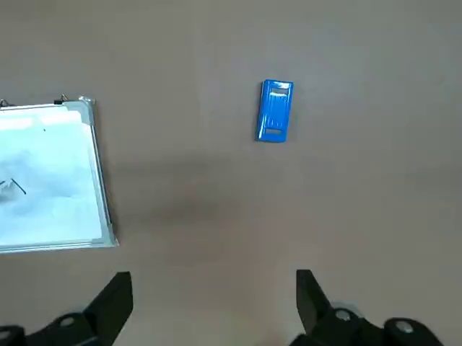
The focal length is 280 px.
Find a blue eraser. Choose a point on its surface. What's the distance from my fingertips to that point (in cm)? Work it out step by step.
Where the fingertips would meet: at (216, 272), depth ≈ 15.6 cm
Blue eraser: at (276, 91), depth ≈ 49.6 cm
Forward = object depth - fingertip depth = 49.6 - 15.6 = 34.0 cm
Right of the fingertips ≈ 8.8 cm
Down from the fingertips ≈ -20.1 cm
Distance = √(forward² + right² + down²) = √(34.0² + 8.8² + (-20.1)²) = 40.5 cm
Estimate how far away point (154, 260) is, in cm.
59.7
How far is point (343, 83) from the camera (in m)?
0.521
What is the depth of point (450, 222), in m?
0.576
